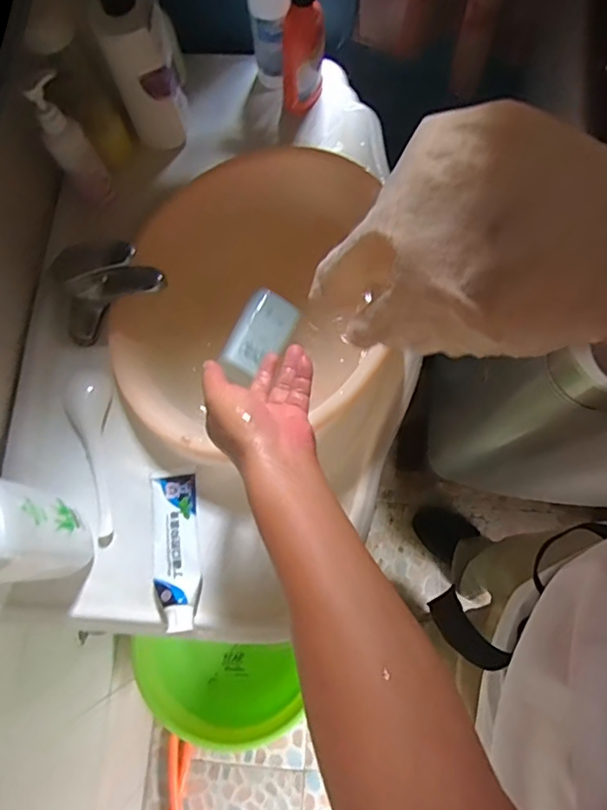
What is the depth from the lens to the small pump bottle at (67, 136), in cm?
62.8
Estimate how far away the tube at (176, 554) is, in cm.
58.8
